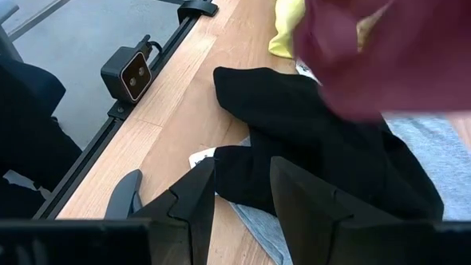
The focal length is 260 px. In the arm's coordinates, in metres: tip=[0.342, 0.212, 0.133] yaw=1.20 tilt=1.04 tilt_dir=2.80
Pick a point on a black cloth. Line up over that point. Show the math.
Black cloth: at (353, 153)
Where the gripper would land: (238, 247)
Error right in the picture ≈ 0.083 m
Error up in the picture ≈ 0.044 m
Picture right, in the arm's axes = (cos(yaw), sin(yaw)) = (cos(1.20), sin(1.20)) = (0.362, 0.932)
Picture up, in the arm's axes = (-sin(yaw), cos(yaw)) = (-0.932, 0.362)
Move = error right × picture right + error up × picture up = 0.083 × (0.362, 0.932) + 0.044 × (-0.932, 0.362) = (-0.011, 0.093) m
Goal = tip + move = (0.342, 0.212) + (-0.011, 0.093) = (0.331, 0.305) m
Distance to move = √((-0.011)² + 0.093²) = 0.094 m
Already lined up (within 0.02 m)? 0.094 ≥ 0.02, so no
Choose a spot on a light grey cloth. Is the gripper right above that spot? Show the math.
Light grey cloth: at (429, 136)
Where the gripper would land: (238, 247)
Error right in the picture ≈ 0.206 m
Error up in the picture ≈ 0.105 m
Picture right, in the arm's axes = (cos(yaw), sin(yaw)) = (cos(1.20), sin(1.20)) = (0.362, 0.932)
Picture up, in the arm's axes = (-sin(yaw), cos(yaw)) = (-0.932, 0.362)
Move = error right × picture right + error up × picture up = 0.206 × (0.362, 0.932) + 0.105 × (-0.932, 0.362) = (-0.023, 0.230) m
Goal = tip + move = (0.342, 0.212) + (-0.023, 0.230) = (0.319, 0.442) m
Distance to move = √((-0.023)² + 0.230²) = 0.231 m
Lined up (within 0.02 m)? 0.231 ≥ 0.02, so no
